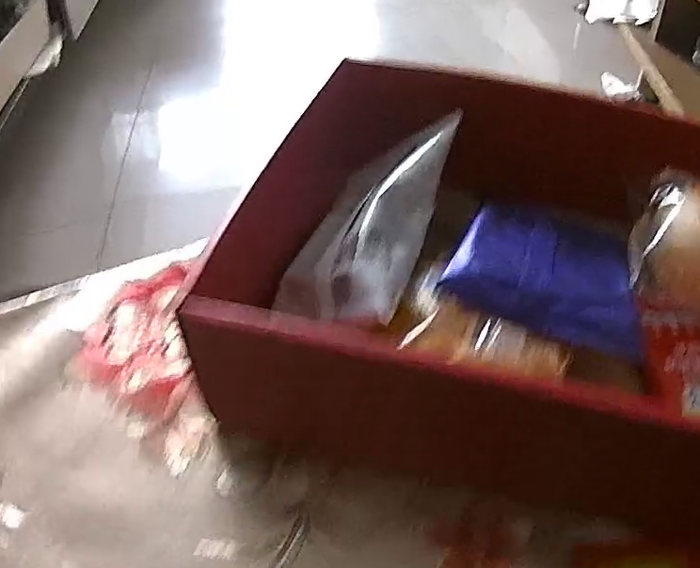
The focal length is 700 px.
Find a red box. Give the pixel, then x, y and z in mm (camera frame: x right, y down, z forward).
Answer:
[590,436], at (72, 44, 198)

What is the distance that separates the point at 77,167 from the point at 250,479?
768mm

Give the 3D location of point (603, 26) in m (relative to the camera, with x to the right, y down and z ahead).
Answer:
(0.475, -0.525, 1.251)

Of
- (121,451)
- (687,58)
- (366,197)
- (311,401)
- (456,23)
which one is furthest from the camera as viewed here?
(456,23)

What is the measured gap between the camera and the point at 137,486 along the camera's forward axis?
0.811 feet

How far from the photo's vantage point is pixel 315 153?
1.020 feet

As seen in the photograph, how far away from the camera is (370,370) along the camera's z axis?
208mm

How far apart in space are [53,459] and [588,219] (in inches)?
10.82

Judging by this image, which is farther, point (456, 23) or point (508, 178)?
point (456, 23)

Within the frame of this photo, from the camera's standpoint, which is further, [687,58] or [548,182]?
[687,58]

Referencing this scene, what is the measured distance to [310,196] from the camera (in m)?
0.310

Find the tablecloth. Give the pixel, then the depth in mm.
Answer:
[24,456], 257 mm

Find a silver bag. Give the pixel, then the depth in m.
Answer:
(373, 229), 0.270 m

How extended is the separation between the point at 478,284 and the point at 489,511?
8.1 cm

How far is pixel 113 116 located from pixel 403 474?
90.2cm

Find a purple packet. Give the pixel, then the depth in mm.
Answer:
(544, 276), 257 mm

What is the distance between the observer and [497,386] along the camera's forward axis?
195 millimetres

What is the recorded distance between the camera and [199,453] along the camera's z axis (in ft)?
0.842

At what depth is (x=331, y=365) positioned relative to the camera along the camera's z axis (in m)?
0.211

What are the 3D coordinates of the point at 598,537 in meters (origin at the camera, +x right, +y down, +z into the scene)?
(0.089, 0.088, 0.227)

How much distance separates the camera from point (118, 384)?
0.280 meters
